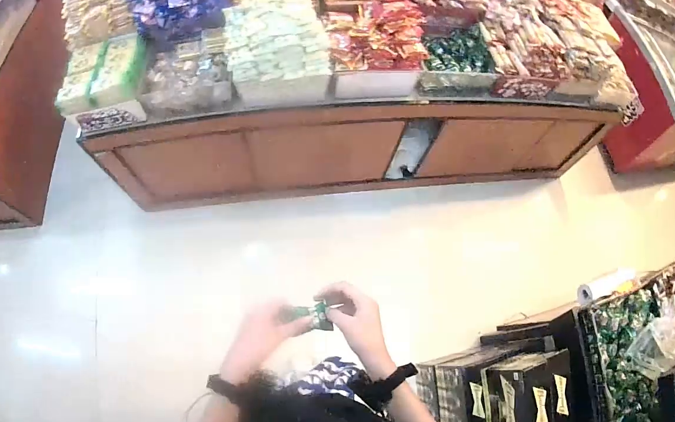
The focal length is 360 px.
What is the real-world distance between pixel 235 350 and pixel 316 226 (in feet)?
4.283

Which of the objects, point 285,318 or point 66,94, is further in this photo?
point 66,94

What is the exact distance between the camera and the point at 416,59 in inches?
41.59

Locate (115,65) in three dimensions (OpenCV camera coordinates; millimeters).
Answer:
(-690, -472, 923)

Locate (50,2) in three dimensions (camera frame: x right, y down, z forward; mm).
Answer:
(-1665, -1300, 1384)

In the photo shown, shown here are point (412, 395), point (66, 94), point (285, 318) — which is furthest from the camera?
point (66, 94)

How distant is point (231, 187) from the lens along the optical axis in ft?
4.578

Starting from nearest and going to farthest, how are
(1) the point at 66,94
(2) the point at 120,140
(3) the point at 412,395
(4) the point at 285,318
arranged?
(3) the point at 412,395
(4) the point at 285,318
(1) the point at 66,94
(2) the point at 120,140

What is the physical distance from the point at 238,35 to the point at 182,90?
0.861ft

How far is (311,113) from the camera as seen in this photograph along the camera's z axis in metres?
1.212

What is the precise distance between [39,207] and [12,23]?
1.112 metres

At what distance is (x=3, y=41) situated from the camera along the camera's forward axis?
1081 millimetres

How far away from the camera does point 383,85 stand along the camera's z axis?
1.114 m

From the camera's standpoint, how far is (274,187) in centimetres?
147.0

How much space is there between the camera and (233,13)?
94.5 cm

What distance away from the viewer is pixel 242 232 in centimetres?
161.8

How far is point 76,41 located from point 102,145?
412mm

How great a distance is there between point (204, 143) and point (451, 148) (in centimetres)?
114.4

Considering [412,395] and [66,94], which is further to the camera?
[66,94]

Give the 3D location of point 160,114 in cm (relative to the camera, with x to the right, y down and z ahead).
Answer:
(-56.8, -31.8, 104.5)

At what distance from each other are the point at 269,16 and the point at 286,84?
22.2 cm

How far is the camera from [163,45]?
0.999 m
